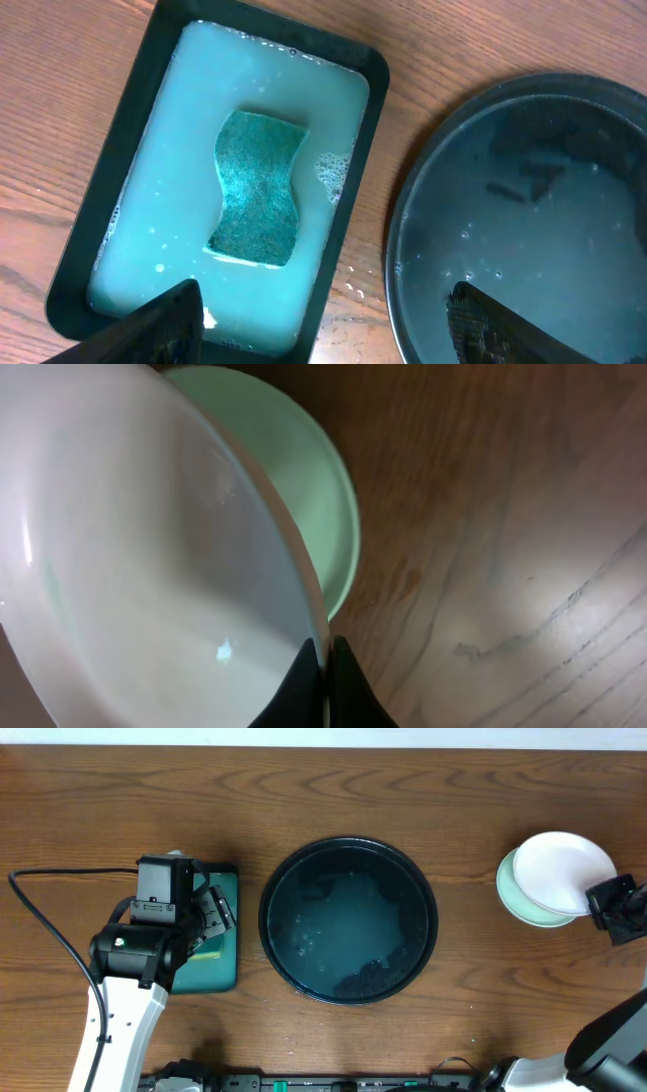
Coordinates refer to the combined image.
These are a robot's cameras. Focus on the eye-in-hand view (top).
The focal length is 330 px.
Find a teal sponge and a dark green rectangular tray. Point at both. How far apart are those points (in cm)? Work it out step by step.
Teal sponge: at (258, 187), depth ≈ 25.4 cm
Dark green rectangular tray: at (123, 133), depth ≈ 24.5 cm
Gap in the image plane ≈ 10.9 cm
Depth gap = 25.4 − 24.5 = 0.9 cm
Distance = √(gap in the image plane² + depth gap²) = √(10.9² + 0.9²) = 10.9 cm
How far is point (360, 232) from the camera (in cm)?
29.4
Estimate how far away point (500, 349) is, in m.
0.070
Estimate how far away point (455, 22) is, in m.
0.321
